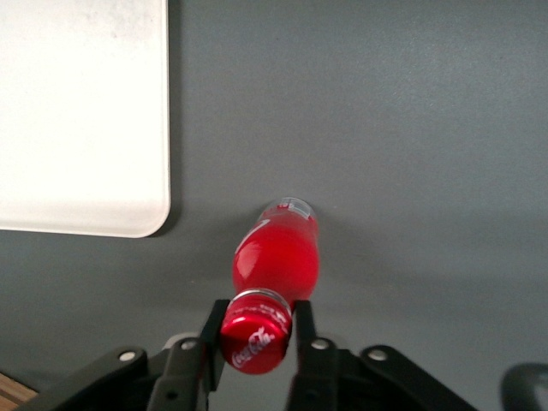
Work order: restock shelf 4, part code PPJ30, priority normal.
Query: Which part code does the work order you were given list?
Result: The work order lists part code PPJ30.
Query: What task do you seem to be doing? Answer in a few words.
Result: Picking up or placing a bottle.
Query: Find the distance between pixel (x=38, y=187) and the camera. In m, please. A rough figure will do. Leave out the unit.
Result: 0.30
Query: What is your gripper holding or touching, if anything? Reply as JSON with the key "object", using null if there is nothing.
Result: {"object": "red bottle"}
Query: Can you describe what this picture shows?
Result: A black gripper is at a red bottle with white lettering on its cap, above a grey surface with a white tray-like object at the upper left.
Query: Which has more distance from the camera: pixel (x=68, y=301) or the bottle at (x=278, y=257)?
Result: pixel (x=68, y=301)
